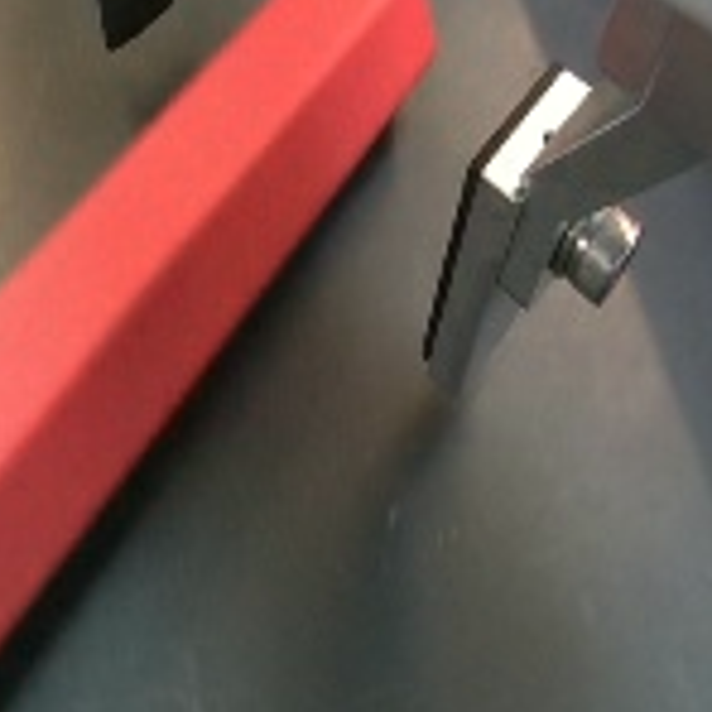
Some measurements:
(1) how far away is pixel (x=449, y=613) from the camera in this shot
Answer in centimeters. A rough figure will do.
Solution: 13 centimeters.
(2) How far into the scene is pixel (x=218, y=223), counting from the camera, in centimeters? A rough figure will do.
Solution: 12 centimeters.
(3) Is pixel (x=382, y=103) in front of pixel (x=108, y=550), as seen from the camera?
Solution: No.
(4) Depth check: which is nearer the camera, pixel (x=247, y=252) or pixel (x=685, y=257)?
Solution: Pixel (x=247, y=252).
